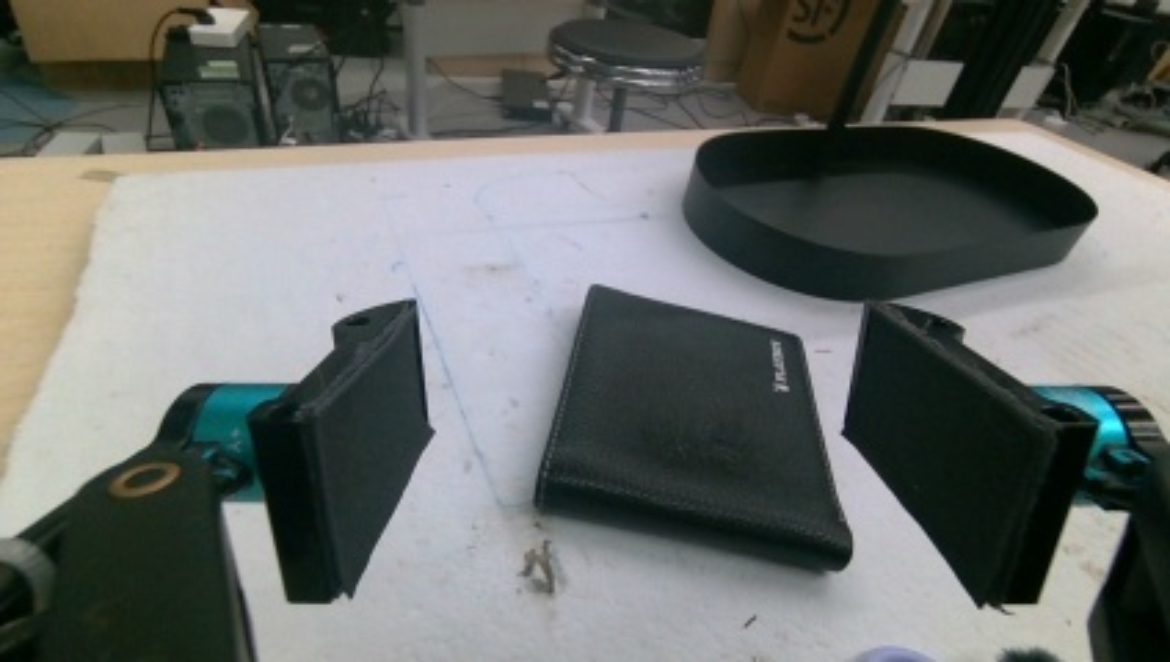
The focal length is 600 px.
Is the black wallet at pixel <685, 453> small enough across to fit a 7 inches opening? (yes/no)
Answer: Yes.
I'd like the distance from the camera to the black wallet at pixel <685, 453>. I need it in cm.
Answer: 19.6
